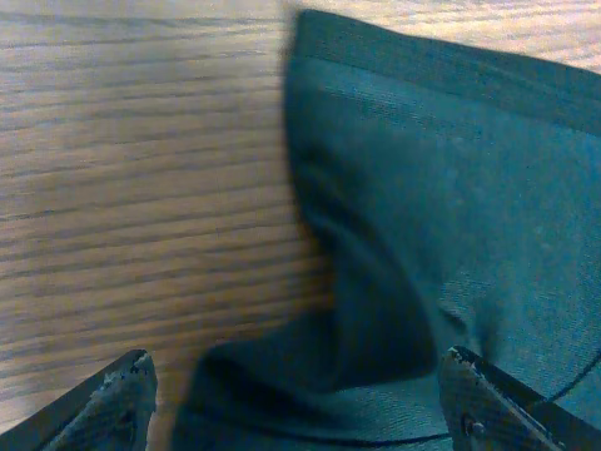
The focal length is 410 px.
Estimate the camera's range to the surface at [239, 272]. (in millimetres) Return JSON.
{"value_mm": 126}
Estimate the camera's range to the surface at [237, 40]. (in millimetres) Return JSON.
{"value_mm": 134}
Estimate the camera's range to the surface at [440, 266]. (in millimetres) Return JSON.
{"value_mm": 139}
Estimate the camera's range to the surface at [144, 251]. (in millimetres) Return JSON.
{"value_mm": 121}
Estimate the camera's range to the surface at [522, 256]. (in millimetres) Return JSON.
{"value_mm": 147}
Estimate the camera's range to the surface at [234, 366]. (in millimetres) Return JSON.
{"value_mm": 121}
